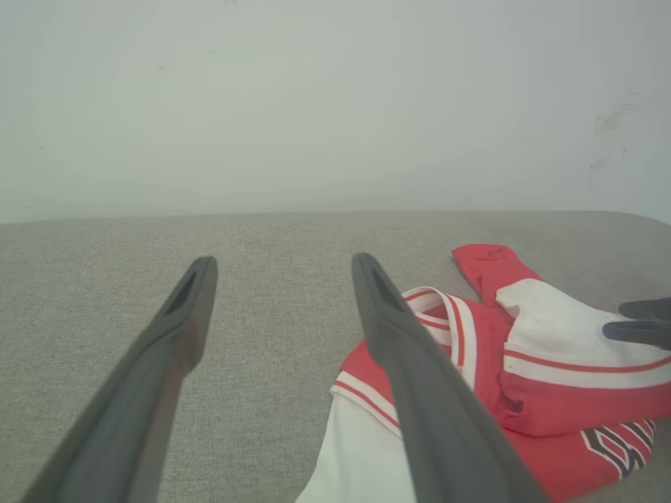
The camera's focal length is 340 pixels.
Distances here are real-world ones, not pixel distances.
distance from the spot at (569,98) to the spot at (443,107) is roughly 251 millimeters
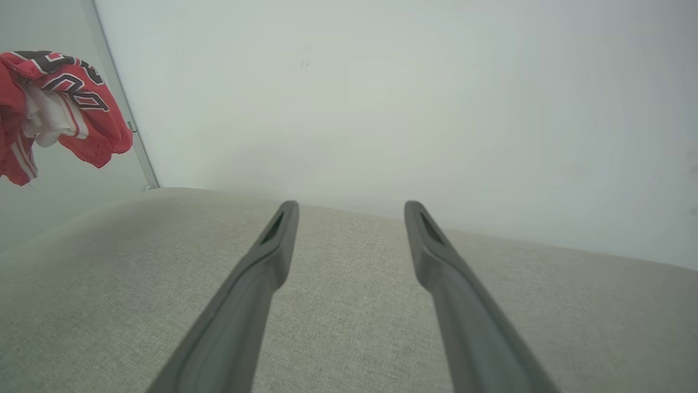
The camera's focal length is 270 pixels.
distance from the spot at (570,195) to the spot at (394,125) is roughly 361 millimeters
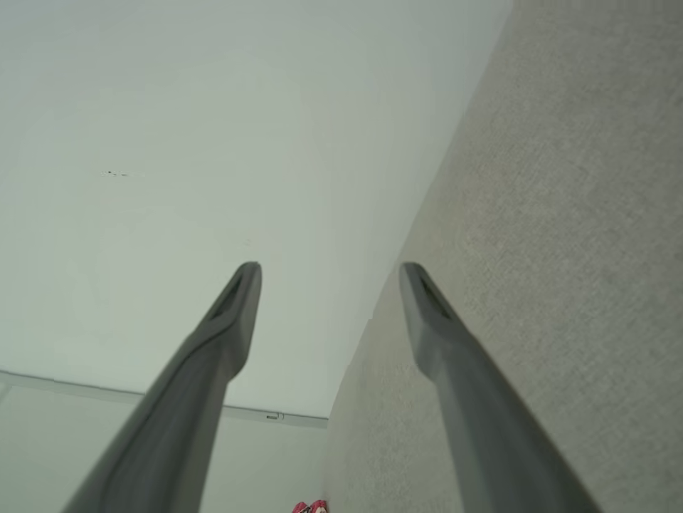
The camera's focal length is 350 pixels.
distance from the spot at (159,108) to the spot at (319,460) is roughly 1016 millimeters
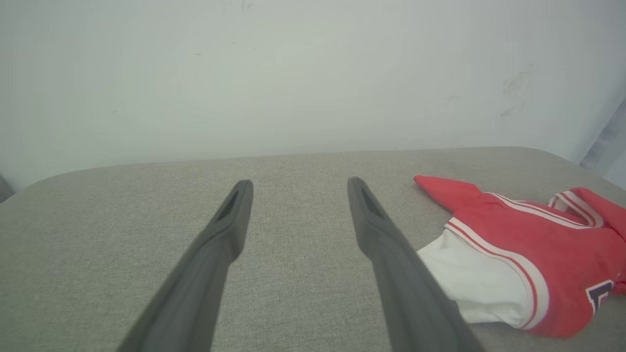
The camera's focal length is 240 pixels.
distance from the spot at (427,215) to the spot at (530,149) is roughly 455 millimeters
